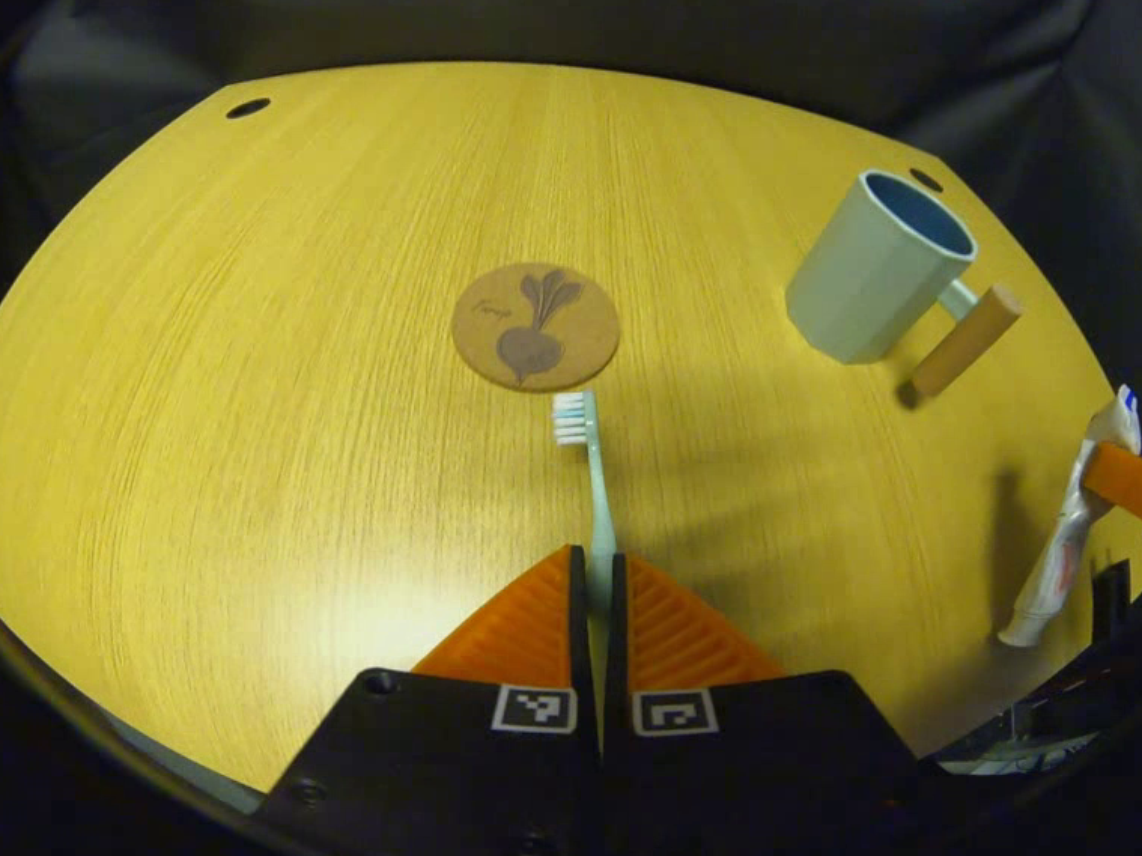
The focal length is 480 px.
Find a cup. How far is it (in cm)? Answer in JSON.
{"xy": [895, 247], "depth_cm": 18.6}
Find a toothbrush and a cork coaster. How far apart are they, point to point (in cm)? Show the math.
Toothbrush: pixel (575, 405), depth: about 18.0 cm
Cork coaster: pixel (534, 319), depth: about 23.9 cm
Difference across the image: about 5.0 cm
Depth difference = 23.9 - 18.0 = 5.9 cm
Distance = sqrt(difference across the image^2 + depth difference^2) = sqrt(5.0^2 + 5.9^2) = 7.7 cm
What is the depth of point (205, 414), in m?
0.172
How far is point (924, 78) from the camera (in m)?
0.444
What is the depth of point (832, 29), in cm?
41.2
